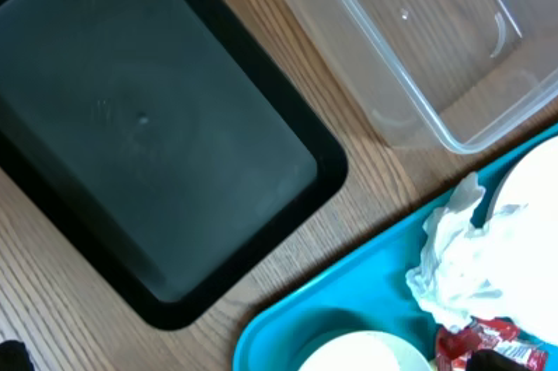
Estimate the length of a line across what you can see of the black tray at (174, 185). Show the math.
Real span ≈ 20.4 cm
Opposite edges: (24, 190), (226, 8)
Span in pixels = √((226 − 24)² + (190 − 8)²) = 272 px
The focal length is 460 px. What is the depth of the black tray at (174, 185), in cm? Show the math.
Distance from the camera = focal length × real span / span in pixels = 460 × 20.4 / 272 = 34.5 cm
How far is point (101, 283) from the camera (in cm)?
34.3
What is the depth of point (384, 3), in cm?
37.5
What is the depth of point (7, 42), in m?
0.328
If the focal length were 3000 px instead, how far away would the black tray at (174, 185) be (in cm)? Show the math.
Distance from the camera = focal length × real span / span in pixels = 3000 × 20.4 / 272 = 225.0 cm
